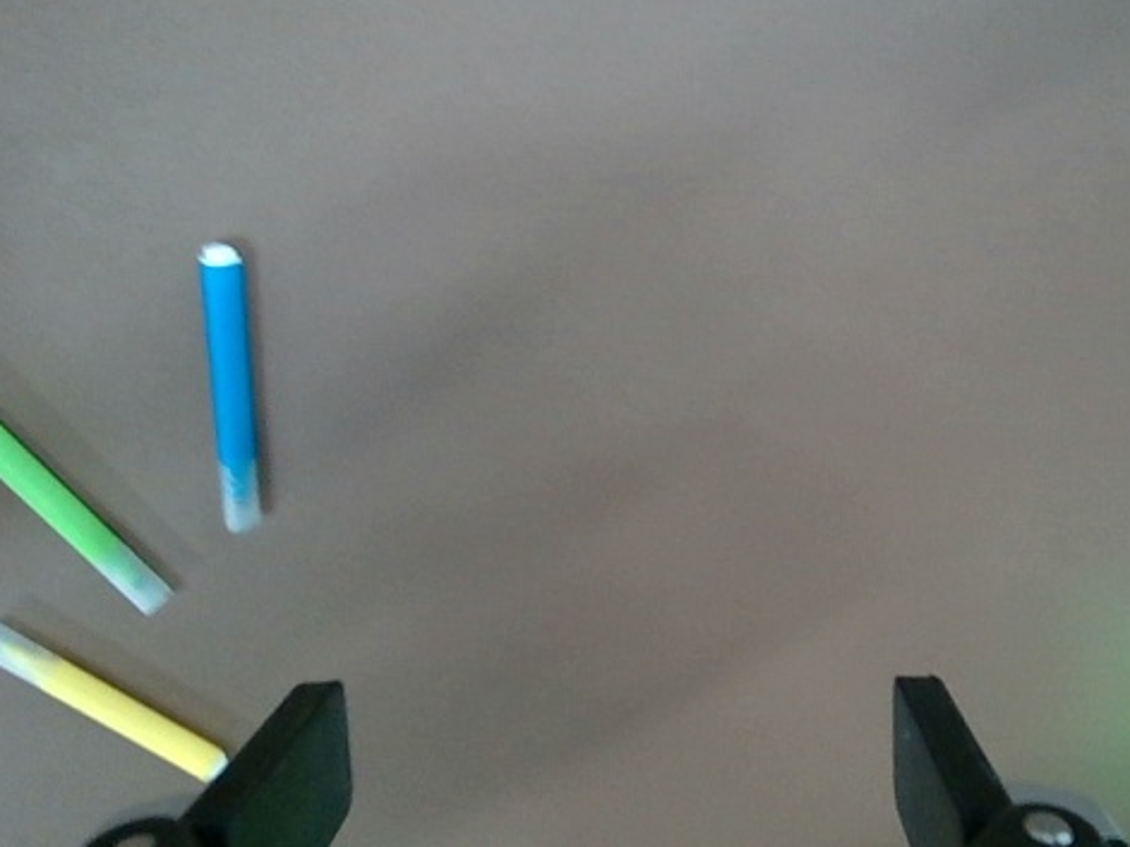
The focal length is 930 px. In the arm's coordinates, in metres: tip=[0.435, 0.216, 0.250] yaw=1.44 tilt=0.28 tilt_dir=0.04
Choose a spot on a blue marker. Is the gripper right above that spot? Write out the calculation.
Blue marker: at (226, 303)
Going straight down, the gripper lands at: (620, 268)
Error right in the image: about -0.161 m
Error up in the image: about -0.006 m
Image right, in the arm's axes = (cos(yaw), sin(yaw)) = (cos(1.44), sin(1.44)) = (0.130, 0.991)
Image up, in the arm's axes = (-sin(yaw), cos(yaw)) = (-0.991, 0.130)
Move = error right * image right + error up * image up = -0.161 * (0.130, 0.991) + (-0.006) * (-0.991, 0.130) = (-0.015, -0.160) m
Target = tip + move = (0.435, 0.216) + (-0.015, -0.160) = (0.420, 0.056) m
Distance to move = sqrt((-0.015)^2 + (-0.160)^2) = 0.161 m
Lined up (within 0.02 m)? 0.161 >= 0.02, so no
